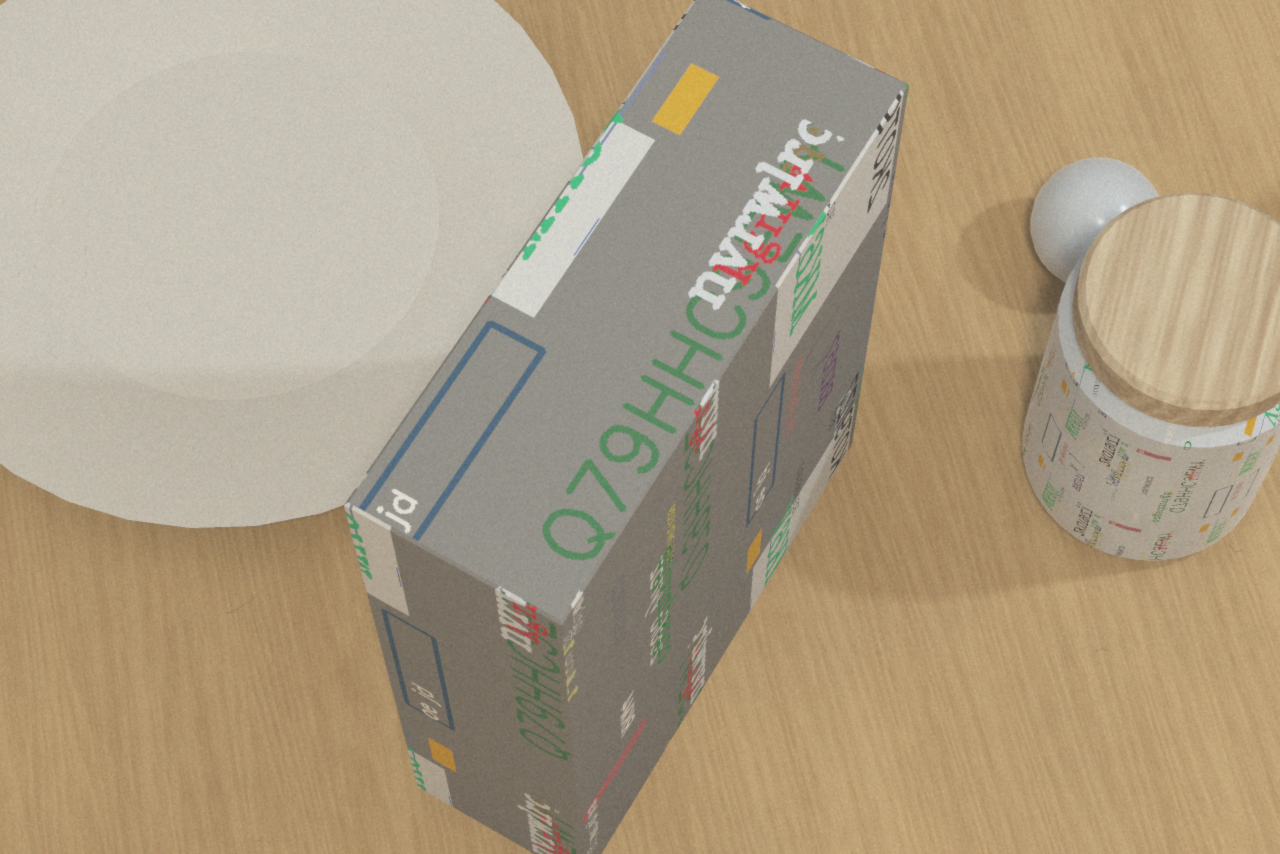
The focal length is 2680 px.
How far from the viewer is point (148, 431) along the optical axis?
2.783ft

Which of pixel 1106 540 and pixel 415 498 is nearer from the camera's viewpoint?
pixel 415 498

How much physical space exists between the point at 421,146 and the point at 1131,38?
246 millimetres

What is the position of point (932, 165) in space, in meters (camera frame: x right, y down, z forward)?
(0.098, -0.088, 0.900)

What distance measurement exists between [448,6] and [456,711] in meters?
0.297

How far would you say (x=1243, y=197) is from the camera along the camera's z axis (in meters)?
0.894

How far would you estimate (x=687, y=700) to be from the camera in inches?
31.73

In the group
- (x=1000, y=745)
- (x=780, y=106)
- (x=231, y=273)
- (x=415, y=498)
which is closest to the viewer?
(x=415, y=498)

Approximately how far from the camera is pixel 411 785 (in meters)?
0.809

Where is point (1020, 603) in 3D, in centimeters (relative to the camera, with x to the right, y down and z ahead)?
(11.8, 5.5, 83.3)

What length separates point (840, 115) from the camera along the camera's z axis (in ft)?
2.162

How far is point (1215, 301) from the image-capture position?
29.68 inches

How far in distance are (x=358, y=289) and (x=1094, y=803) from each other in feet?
0.941

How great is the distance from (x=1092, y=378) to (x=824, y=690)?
0.435 ft

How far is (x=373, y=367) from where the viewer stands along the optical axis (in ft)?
2.827

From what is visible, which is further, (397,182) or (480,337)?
(397,182)

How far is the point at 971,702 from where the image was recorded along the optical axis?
0.819m
